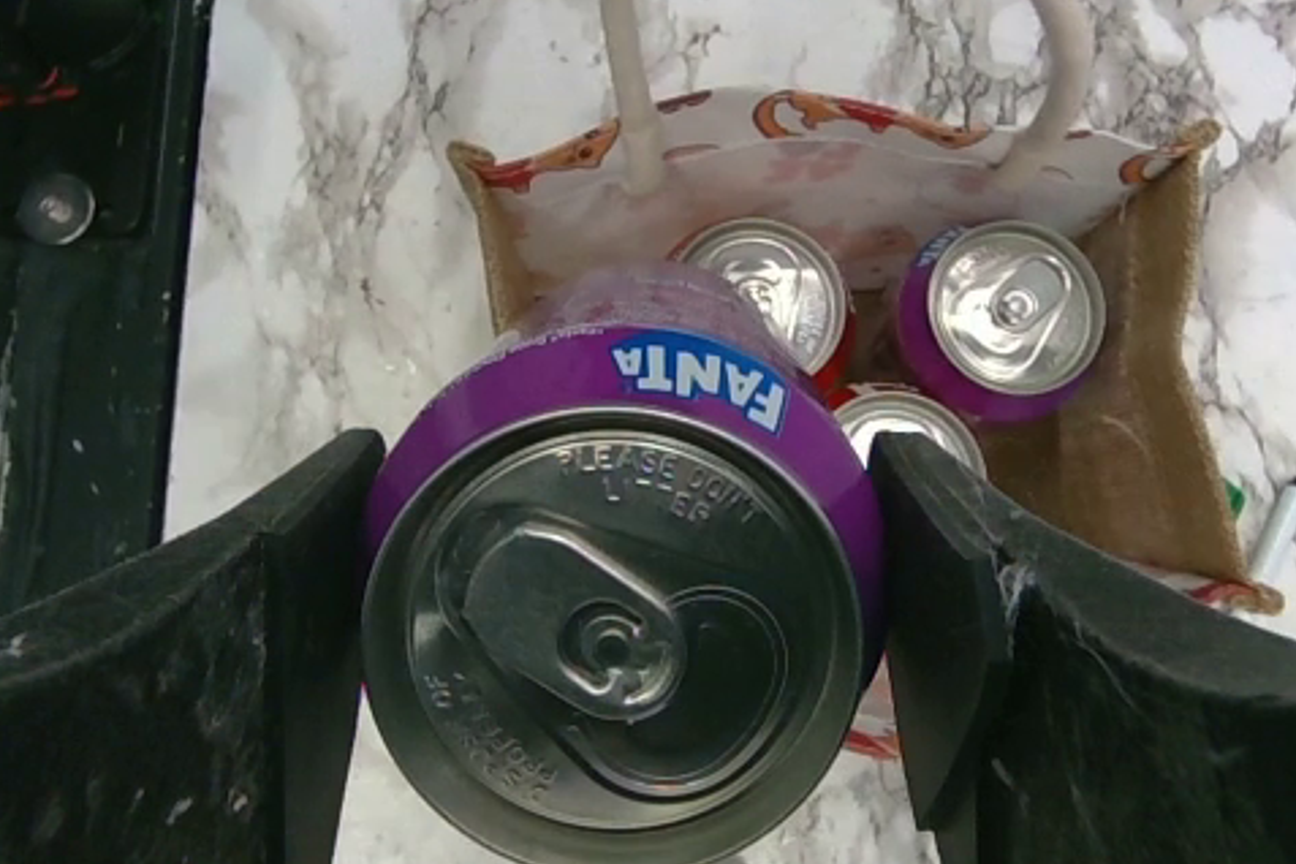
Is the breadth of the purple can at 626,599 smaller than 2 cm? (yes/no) No
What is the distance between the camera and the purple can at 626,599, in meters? 0.113 m
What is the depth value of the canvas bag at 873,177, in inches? 12.9 in
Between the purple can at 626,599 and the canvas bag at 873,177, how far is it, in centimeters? 23.7 cm
